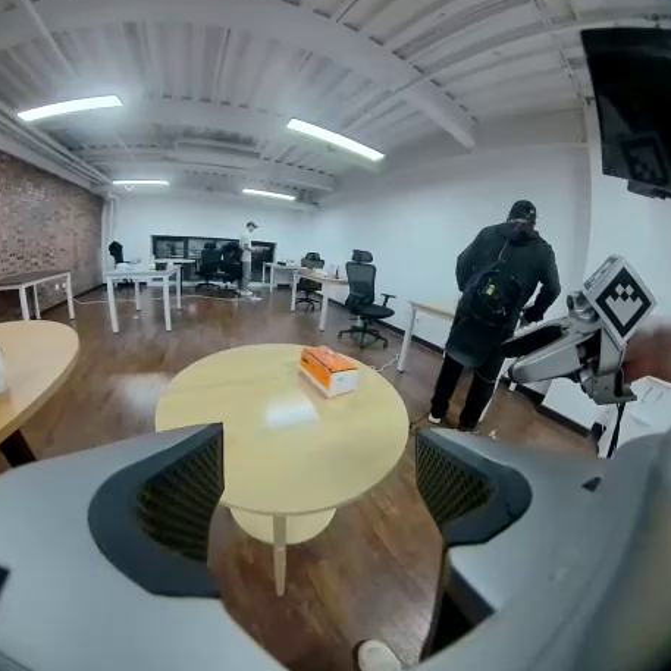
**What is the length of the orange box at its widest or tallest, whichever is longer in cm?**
15.9

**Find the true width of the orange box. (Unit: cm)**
10.5

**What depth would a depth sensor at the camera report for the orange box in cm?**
51.8

